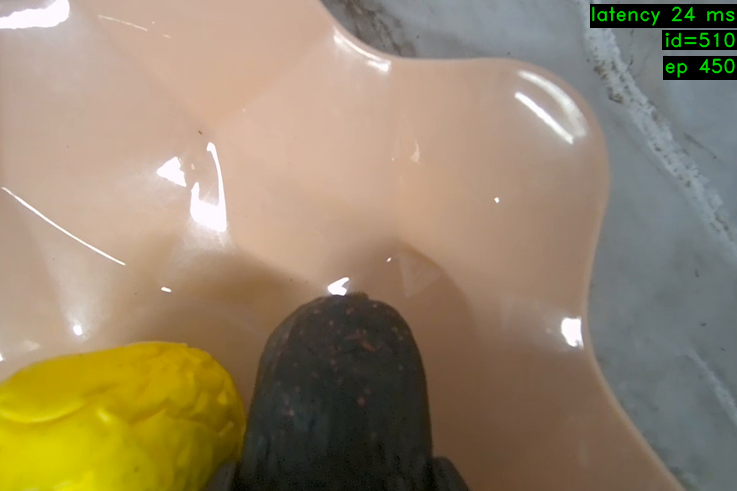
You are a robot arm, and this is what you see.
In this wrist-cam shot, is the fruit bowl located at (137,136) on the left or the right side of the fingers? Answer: Left.
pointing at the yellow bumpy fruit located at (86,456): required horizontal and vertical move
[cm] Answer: 5.1 centimeters to the left and 1.6 centimeters up, roughly.
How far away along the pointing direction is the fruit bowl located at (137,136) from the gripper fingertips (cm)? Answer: The fruit bowl located at (137,136) is 6.6 centimeters ahead.
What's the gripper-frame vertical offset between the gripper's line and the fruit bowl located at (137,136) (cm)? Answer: You need 6.0 centimeters up.
